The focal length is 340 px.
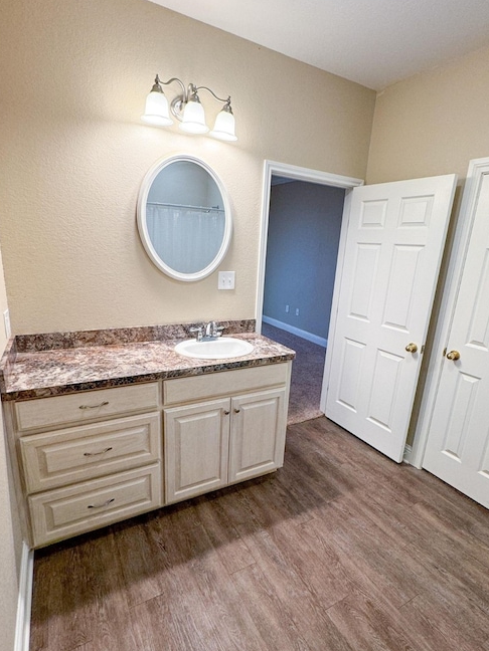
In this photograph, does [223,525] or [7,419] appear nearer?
[7,419]

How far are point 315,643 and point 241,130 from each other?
2.52 m

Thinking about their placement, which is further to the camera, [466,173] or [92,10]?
[466,173]

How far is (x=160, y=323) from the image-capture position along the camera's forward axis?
6.84 ft

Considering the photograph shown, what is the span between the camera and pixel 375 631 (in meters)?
1.29

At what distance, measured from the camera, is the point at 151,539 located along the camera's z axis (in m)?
1.67

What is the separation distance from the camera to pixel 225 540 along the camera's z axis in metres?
1.68

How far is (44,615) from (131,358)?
1070mm

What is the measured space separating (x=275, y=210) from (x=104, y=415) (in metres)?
5.11

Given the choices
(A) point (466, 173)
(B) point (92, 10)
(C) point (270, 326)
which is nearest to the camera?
(B) point (92, 10)

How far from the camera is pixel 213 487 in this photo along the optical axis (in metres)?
1.91

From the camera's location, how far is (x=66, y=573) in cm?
149

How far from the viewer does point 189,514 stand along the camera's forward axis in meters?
1.83

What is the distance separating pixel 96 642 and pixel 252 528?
79 cm

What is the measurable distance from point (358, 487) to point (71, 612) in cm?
158

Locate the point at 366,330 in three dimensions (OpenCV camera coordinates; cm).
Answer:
(89, 4, 248)

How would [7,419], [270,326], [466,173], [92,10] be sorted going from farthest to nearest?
[270,326] > [466,173] > [92,10] > [7,419]

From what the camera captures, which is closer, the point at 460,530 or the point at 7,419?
the point at 7,419

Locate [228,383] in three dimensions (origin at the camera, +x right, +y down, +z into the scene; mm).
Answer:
(-79, 310, 1812)

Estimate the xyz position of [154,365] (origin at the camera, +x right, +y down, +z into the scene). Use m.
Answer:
(-0.44, 0.20, 1.69)

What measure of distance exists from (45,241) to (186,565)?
167 cm

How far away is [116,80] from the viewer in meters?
1.75

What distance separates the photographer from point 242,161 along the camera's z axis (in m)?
2.14
